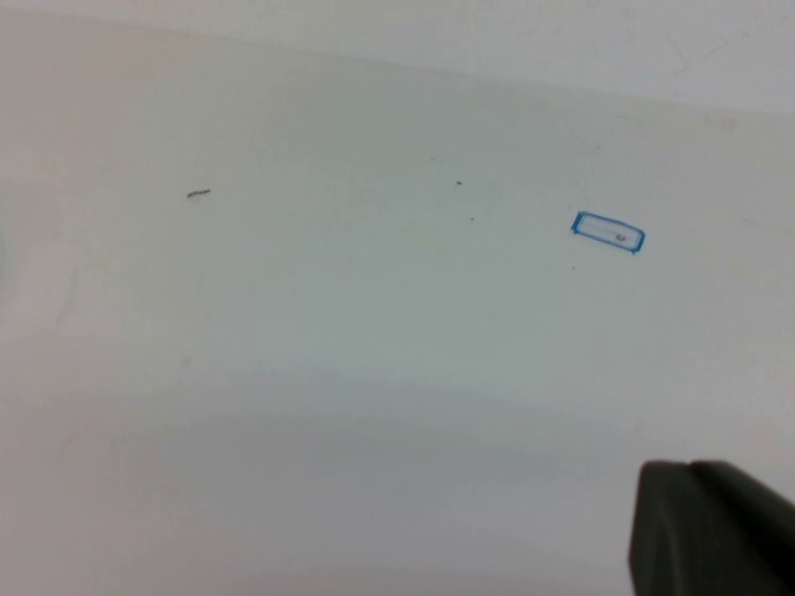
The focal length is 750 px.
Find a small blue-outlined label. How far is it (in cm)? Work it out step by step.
Location: (608, 232)
Endpoints: (575, 219), (643, 243)
Span in pixels = √((643 − 575)² + (243 − 219)²) = 72 px
True span ≈ 3.9 cm
Distance from the camera = focal length × true span ÷ span in pixels = 750 × 3.9 ÷ 72 = 40.6 cm
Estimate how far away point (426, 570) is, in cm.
26.4
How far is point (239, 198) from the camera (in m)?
0.402
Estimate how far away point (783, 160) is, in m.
0.503
